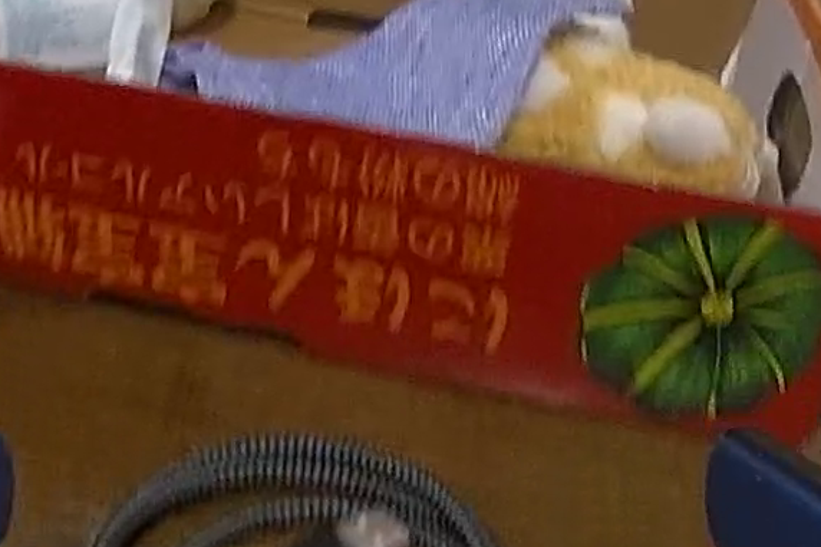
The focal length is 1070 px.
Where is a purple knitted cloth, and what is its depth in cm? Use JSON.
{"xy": [444, 68], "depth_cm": 32.3}
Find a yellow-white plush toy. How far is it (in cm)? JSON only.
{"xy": [603, 106], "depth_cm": 31.0}
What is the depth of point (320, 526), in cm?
21.8
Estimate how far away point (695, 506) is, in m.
0.23
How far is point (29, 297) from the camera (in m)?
0.28
